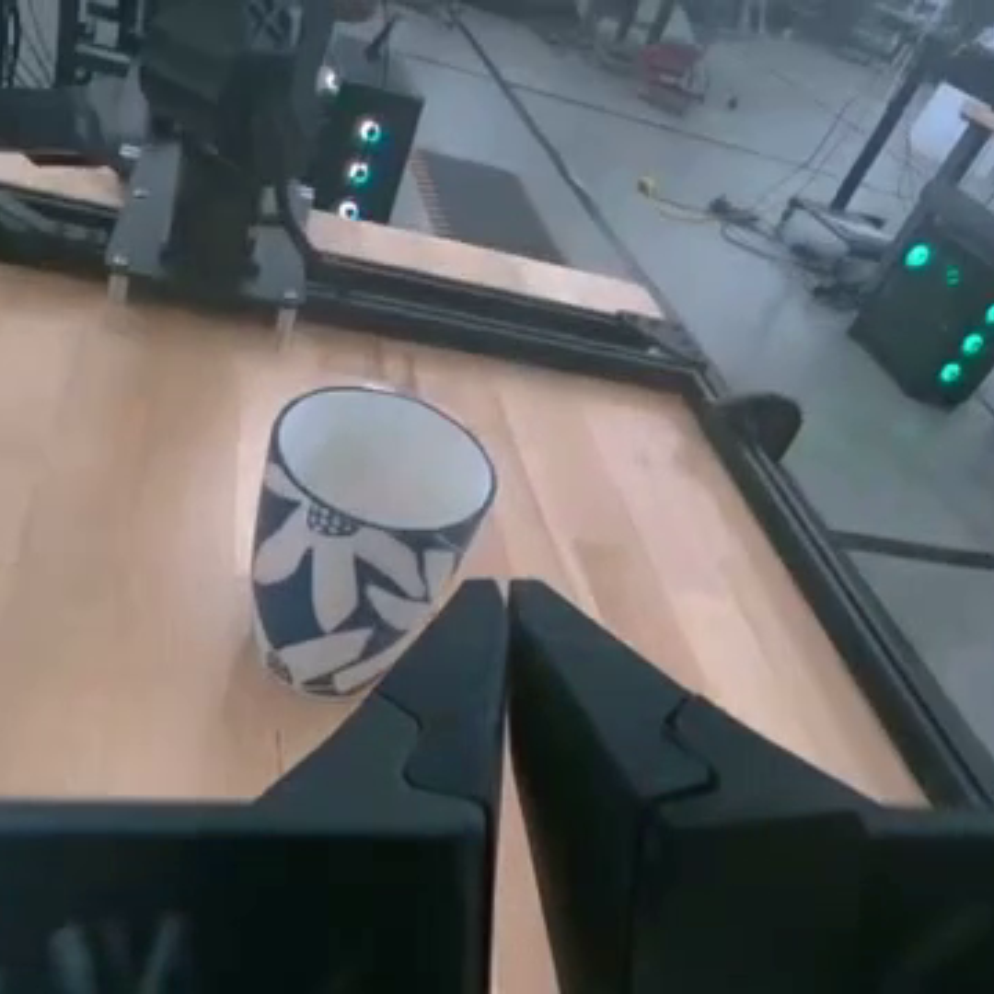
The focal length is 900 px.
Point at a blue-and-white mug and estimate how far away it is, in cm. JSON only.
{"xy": [365, 578], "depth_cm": 31.5}
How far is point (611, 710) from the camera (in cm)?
7.4
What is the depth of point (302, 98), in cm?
51.7
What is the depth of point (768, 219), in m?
4.632
